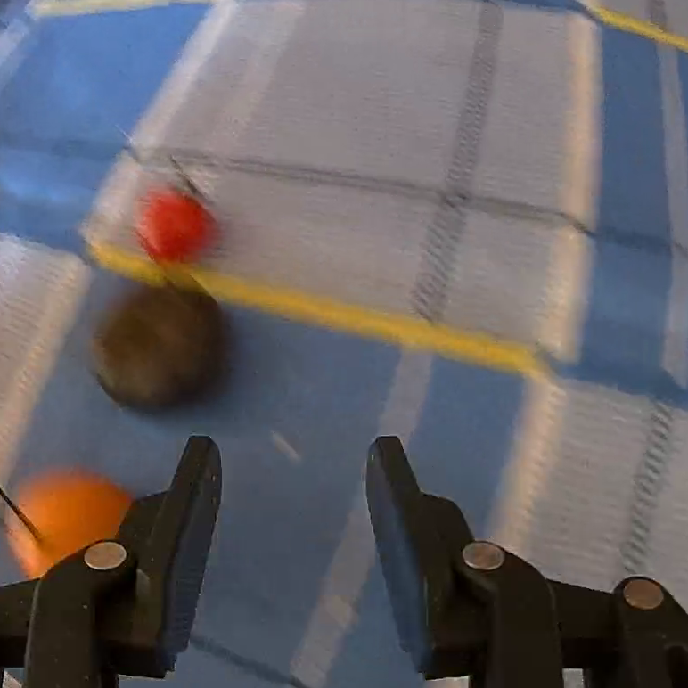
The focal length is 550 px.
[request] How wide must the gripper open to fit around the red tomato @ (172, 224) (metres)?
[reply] 0.027 m.
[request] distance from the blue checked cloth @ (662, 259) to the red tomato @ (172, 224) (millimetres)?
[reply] 162 mm.
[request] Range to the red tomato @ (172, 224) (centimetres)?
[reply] 18.0 cm.
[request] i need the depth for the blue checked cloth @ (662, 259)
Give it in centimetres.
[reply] 14.5 cm.
